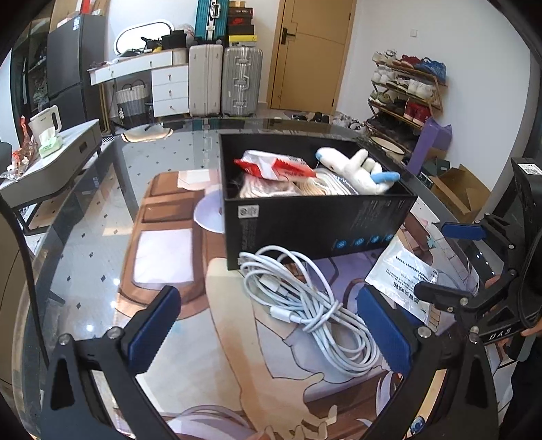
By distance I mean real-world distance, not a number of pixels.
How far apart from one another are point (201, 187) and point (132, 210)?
9.3 cm

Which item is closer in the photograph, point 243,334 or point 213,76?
point 243,334

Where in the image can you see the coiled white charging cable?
(305, 306)

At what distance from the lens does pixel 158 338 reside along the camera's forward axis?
0.073 meters

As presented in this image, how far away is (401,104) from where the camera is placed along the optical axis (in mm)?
1294

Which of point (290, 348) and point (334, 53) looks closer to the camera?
point (290, 348)

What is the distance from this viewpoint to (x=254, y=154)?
199mm

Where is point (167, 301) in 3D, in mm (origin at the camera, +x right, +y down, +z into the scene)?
(-50, 39, 87)

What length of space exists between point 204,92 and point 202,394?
2.004 m

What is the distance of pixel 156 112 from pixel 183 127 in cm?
161.6

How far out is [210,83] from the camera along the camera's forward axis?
1517mm

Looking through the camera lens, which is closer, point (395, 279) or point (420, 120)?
point (395, 279)

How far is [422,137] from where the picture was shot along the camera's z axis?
1100 millimetres

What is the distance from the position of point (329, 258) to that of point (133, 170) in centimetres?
31.6

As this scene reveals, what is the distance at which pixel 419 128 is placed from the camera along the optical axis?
3.676 feet

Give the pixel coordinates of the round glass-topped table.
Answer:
(99, 211)

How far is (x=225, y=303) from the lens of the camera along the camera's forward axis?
14.8 centimetres

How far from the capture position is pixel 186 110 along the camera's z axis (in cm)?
165.6

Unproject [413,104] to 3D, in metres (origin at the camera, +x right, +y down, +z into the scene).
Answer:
(1.062, -0.877, 1.132)
